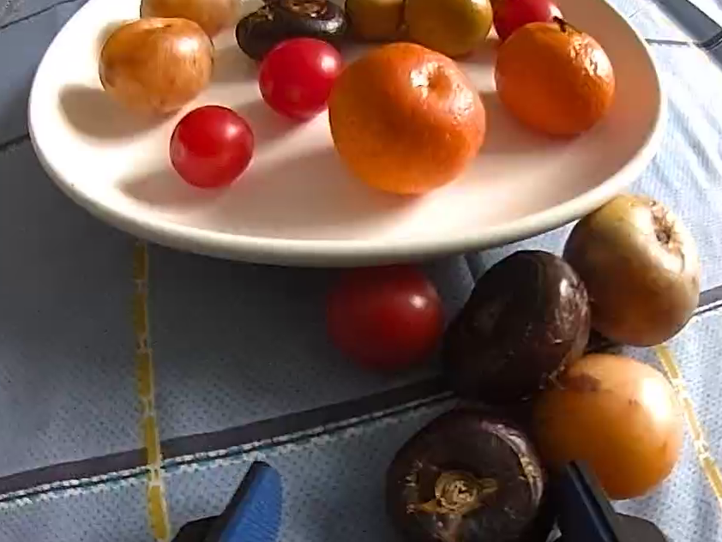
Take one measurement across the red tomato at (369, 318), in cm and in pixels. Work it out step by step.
True span ≈ 3.1 cm
Edge pixels: (327, 320), (445, 316)
Span in the image = sqrt((445 - 327)^2 + (320 - 316)^2) = 118 px
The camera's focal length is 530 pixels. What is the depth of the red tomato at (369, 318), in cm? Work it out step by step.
Depth = focal length * true span / span in the image = 530 * 3.1 / 118 = 13.9 cm
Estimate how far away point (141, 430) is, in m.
0.13
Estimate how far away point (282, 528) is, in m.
0.13
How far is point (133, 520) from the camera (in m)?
0.12
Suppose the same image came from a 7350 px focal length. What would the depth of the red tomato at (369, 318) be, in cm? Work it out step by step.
Depth = focal length * true span / span in the image = 7350 * 3.1 / 118 = 193.1 cm
